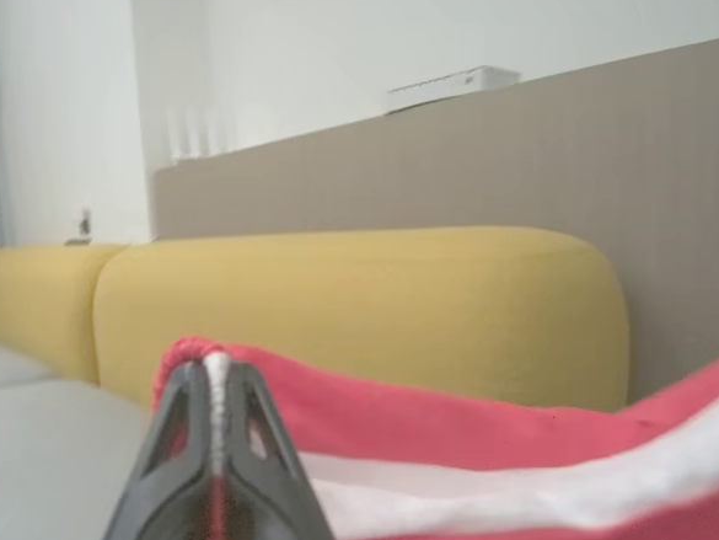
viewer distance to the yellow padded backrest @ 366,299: 3 ft
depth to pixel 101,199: 7 ft
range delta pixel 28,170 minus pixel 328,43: 3 ft
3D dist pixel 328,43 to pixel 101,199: 3 ft
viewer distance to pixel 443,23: 5 ft
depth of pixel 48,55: 7 ft
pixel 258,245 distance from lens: 4 ft
